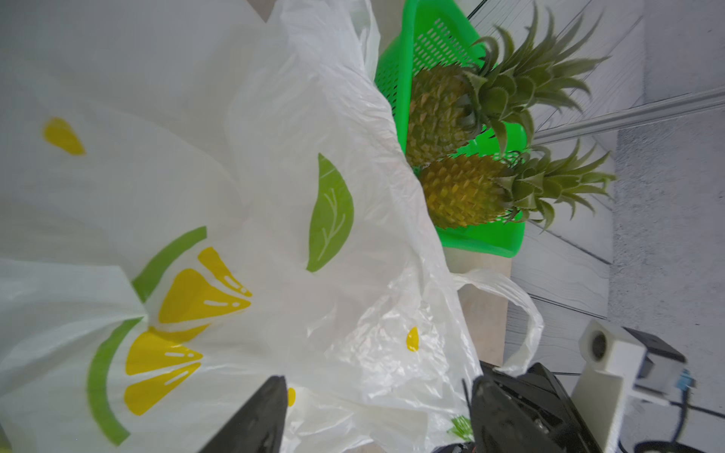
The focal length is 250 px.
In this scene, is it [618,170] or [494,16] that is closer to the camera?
[494,16]

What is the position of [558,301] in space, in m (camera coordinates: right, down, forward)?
(0.515, 0.158, 0.698)

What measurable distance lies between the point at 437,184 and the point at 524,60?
147 mm

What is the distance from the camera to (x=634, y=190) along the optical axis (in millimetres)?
624

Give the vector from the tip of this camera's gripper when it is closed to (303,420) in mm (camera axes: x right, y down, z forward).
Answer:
(-58, 93, 120)

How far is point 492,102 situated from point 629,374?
21.6 centimetres

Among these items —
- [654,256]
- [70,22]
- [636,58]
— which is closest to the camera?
[70,22]

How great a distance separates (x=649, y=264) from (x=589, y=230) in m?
0.13

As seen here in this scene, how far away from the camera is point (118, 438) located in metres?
0.18

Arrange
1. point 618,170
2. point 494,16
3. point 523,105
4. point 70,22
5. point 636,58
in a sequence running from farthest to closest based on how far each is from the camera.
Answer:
point 618,170 → point 636,58 → point 494,16 → point 523,105 → point 70,22

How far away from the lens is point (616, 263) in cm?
63.0

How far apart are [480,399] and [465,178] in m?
0.27

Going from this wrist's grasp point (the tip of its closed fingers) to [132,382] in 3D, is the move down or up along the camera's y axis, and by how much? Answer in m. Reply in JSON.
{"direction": "down", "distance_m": 0.044}

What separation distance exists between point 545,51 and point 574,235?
2.093ft

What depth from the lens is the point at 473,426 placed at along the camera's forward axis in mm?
92

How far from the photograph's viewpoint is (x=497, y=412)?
0.244ft

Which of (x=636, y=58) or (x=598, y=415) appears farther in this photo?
(x=636, y=58)

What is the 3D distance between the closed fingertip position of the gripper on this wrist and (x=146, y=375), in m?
0.19

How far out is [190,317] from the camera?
0.659ft

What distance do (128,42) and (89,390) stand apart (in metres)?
0.22

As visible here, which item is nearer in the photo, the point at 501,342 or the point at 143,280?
the point at 143,280

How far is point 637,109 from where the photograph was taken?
1.998 ft

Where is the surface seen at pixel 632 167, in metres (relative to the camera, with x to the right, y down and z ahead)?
(0.651, -0.171, 0.631)

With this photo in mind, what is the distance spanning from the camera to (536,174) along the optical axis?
278 millimetres

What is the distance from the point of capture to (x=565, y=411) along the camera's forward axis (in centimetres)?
19.8

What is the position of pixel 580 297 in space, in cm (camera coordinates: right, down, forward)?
(55.0, 13.9, 66.7)

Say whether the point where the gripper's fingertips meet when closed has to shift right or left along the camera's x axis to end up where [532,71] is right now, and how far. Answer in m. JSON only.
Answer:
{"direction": "right", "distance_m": 0.133}
